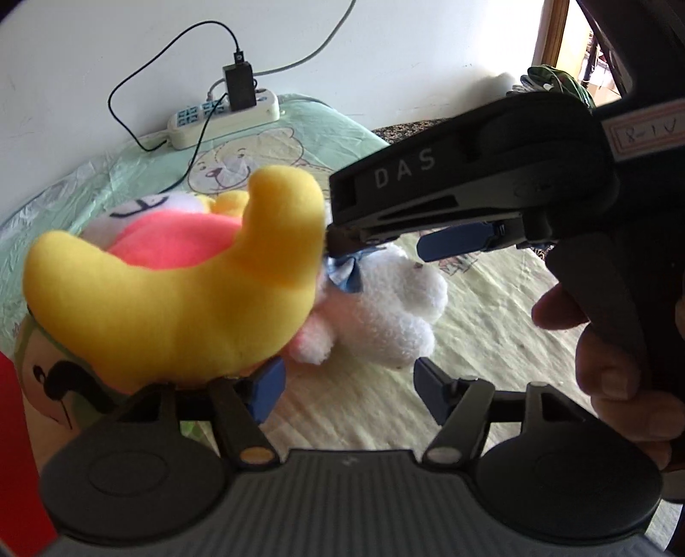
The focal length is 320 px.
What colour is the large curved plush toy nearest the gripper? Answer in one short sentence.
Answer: The large curved plush toy is yellow.
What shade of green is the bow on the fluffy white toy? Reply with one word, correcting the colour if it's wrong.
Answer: Blue
dist the white fluffy bear at pixel x=385, y=300 to the spot at pixel x=449, y=91? Answer in a sentence.
Answer: The distance of the white fluffy bear at pixel x=385, y=300 from the spot at pixel x=449, y=91 is about 0.781 m.
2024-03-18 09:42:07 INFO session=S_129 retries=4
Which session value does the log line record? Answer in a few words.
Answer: Session S_129
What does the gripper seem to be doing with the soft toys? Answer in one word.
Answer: Grasping
